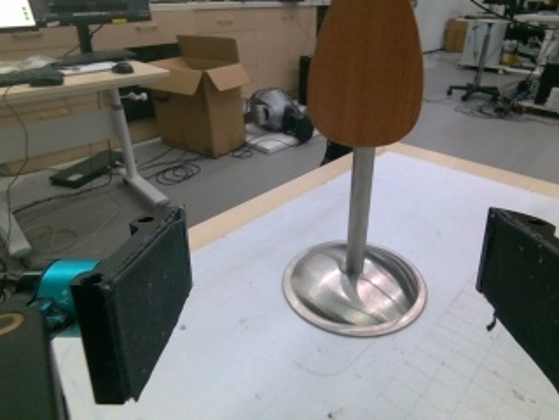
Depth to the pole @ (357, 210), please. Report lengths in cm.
34.9

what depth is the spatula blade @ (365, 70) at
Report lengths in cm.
24.4

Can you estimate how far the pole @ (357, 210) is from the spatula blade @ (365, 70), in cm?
14.0

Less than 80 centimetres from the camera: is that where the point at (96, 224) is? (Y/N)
N.

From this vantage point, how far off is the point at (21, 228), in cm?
171.4

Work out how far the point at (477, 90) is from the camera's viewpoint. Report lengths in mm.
3502

